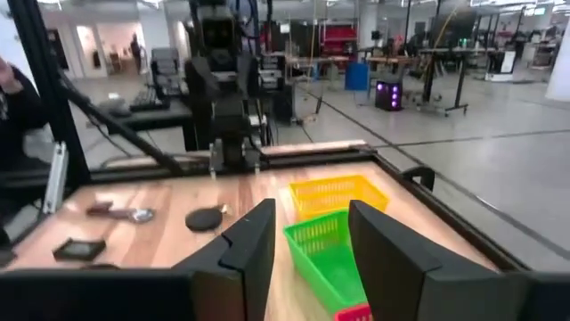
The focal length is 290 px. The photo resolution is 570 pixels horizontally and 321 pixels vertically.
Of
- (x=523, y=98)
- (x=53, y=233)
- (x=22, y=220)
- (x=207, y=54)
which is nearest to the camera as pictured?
(x=207, y=54)

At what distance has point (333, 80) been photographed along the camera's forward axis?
206.87 inches

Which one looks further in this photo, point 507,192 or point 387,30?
point 387,30

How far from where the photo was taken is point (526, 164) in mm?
2817

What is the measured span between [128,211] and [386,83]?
181.72 inches

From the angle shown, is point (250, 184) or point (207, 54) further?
point (250, 184)

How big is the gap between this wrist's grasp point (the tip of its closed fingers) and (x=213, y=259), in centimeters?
5.3

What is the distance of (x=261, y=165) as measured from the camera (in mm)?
728

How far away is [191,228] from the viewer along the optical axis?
0.348 meters

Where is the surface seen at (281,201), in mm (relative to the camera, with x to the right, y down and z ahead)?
(-6, 81, 591)

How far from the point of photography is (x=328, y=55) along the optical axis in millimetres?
4722

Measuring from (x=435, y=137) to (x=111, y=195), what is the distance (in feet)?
11.916

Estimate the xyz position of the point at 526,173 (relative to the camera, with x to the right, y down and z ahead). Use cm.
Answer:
(222.2, 10.7, 264.3)

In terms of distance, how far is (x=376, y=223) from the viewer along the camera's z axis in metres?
0.084

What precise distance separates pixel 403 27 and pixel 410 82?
92.0 centimetres

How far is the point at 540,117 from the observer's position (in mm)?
4102

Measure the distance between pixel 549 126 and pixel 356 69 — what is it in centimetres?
275.0

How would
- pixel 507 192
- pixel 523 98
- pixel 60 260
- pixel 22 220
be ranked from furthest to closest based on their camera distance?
pixel 523 98
pixel 507 192
pixel 22 220
pixel 60 260

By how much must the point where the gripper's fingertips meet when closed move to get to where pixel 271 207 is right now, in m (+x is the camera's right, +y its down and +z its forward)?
(-0.015, -0.003, -0.011)

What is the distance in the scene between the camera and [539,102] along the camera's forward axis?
4.807 m

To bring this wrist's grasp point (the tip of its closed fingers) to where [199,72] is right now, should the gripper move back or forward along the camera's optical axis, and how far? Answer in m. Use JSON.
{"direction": "forward", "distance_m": 0.270}

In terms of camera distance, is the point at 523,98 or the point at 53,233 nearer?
the point at 53,233

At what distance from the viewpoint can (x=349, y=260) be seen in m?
0.426

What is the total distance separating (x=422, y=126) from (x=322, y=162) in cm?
364.9

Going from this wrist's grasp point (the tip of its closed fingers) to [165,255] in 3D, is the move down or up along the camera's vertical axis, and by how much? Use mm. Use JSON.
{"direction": "down", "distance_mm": 127}

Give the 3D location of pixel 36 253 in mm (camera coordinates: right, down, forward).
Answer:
(-394, 146, 458)

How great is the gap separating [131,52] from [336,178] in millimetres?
4113
